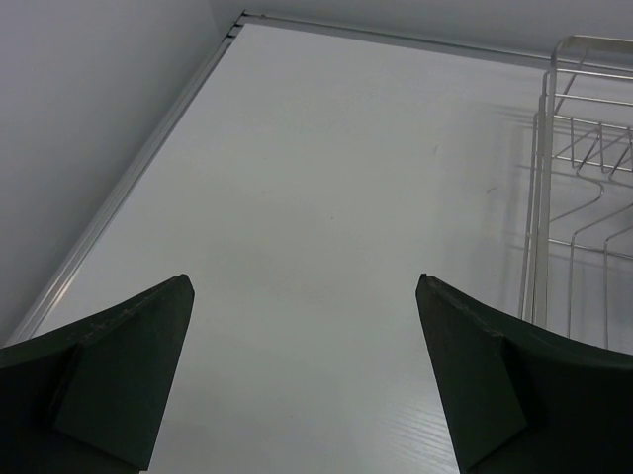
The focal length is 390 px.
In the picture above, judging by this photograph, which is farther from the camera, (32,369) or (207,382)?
(207,382)

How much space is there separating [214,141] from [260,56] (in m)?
0.175

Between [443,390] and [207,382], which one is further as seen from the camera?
[207,382]

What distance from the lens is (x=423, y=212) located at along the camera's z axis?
43.1 centimetres

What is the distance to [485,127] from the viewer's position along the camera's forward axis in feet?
1.585

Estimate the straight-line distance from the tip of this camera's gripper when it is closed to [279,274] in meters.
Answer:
0.263

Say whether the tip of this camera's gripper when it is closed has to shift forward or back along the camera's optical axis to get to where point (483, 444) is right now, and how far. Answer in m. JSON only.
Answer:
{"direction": "back", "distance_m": 0.058}

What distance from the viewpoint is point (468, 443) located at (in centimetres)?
10.0

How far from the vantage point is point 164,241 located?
0.440 meters

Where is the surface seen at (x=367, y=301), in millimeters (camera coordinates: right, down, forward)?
(47, 64, 387)

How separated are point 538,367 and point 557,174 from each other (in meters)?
0.453

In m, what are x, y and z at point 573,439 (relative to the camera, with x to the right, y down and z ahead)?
(0.040, 0.032, 0.061)

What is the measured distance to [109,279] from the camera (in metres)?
0.422

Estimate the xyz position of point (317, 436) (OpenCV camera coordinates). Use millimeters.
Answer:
(-2, 173, 333)

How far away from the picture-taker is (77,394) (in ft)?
0.259

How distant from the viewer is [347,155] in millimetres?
478

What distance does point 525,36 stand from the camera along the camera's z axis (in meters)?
0.546

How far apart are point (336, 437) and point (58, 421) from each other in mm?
299

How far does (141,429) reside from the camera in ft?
0.349

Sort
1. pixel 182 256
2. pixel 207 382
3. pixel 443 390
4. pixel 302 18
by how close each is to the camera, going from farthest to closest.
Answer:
pixel 302 18
pixel 182 256
pixel 207 382
pixel 443 390

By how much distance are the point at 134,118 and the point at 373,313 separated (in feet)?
1.523

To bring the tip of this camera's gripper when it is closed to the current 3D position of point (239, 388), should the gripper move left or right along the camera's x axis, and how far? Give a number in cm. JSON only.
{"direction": "left", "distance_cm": 6.8}

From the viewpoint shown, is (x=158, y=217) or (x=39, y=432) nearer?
(x=39, y=432)

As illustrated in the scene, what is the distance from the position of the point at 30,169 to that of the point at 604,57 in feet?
2.487

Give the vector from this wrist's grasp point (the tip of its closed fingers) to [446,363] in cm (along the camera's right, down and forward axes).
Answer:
(4.4, 1.9, -3.4)

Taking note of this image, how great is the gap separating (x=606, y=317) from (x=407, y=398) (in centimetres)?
20.3

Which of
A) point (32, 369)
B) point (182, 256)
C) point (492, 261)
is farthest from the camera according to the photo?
point (182, 256)
